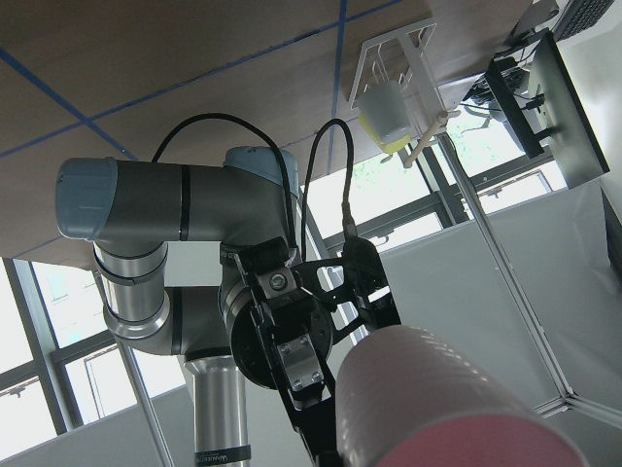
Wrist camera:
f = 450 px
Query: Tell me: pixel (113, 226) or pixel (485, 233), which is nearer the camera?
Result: Pixel (113, 226).
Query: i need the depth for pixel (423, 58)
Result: Around 35.3 inches.
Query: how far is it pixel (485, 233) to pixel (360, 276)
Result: Around 45.6 inches.
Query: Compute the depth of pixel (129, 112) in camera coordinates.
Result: Around 26.2 inches.
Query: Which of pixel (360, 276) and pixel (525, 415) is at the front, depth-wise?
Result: Pixel (525, 415).
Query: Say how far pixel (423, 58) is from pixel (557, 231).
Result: Around 86.5 inches.
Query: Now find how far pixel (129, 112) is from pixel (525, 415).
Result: Around 26.4 inches.
